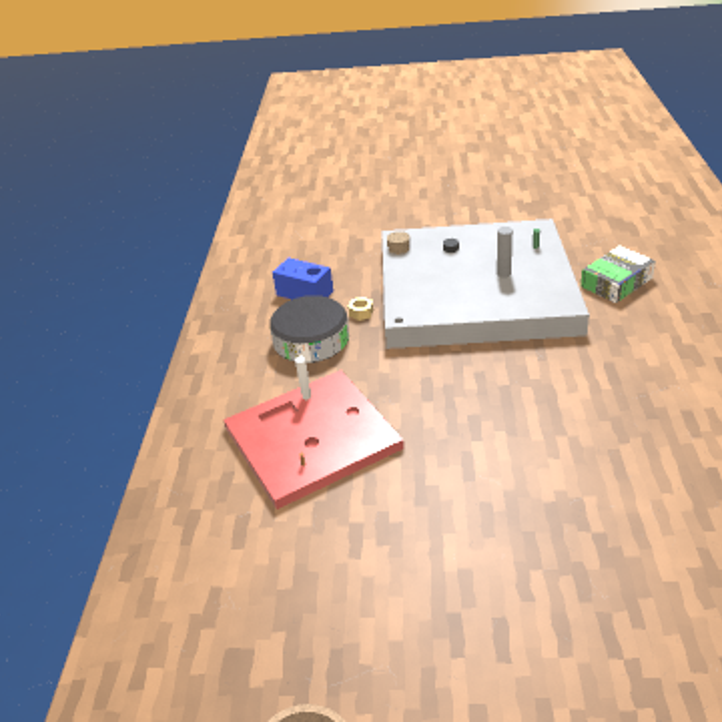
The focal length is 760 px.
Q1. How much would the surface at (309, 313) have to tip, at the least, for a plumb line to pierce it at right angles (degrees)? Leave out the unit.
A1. 0

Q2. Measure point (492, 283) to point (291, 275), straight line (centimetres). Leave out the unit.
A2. 23.3

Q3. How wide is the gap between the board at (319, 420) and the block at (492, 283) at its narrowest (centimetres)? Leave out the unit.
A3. 6.5

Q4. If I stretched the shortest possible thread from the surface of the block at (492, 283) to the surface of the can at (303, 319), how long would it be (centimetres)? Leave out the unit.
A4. 4.0

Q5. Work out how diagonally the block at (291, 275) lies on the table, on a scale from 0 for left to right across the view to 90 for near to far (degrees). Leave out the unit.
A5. 29

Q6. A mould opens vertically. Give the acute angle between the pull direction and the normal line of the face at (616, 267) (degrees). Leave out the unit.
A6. 0

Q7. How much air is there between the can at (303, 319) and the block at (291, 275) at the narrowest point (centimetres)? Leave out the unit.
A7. 2.4

